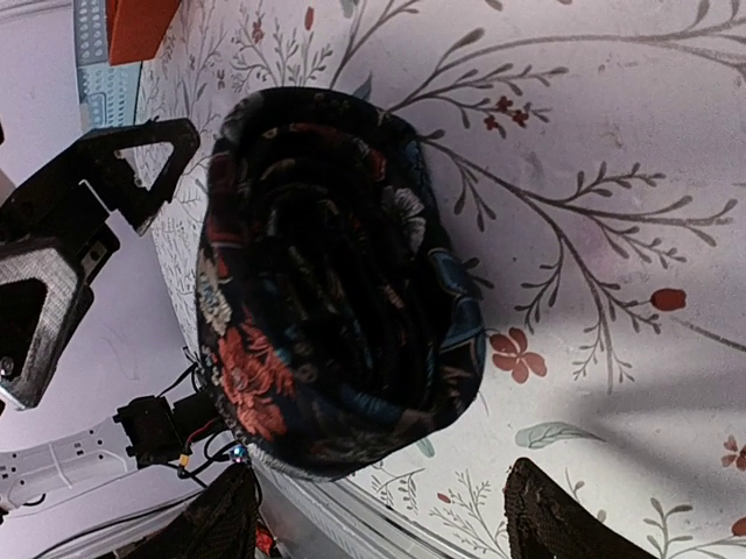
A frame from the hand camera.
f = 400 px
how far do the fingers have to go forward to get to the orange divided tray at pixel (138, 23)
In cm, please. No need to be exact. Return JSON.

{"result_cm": 24}

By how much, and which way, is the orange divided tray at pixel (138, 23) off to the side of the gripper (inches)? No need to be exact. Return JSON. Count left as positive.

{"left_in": 8}

